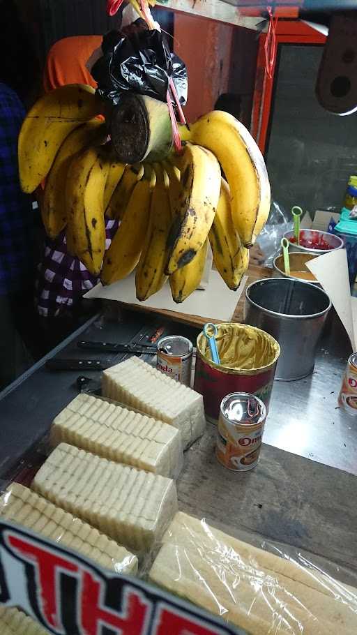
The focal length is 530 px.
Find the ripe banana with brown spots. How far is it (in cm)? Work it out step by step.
Location: (236, 169)
Endpoints: (210, 113), (261, 230)
Size in pixels = √((261 - 210)² + (230 - 113)²) = 128 px
Actual size ≈ 16.9 cm
Distance from the camera = focal length × actual size / size in pixels = 530 × 16.9 / 128 = 70.0 cm
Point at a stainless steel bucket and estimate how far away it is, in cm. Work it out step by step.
Location: (289, 321)
Endpoints: (274, 278), (307, 375)
Size in pixels = √((307 - 274)² + (375 - 278)²) = 102 px
Actual size ≈ 22.9 cm
Distance from the camera = focal length × actual size / size in pixels = 530 × 22.9 / 102 = 119.0 cm
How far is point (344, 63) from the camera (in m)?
0.977
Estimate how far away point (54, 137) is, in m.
0.719
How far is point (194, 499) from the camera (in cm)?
91.0
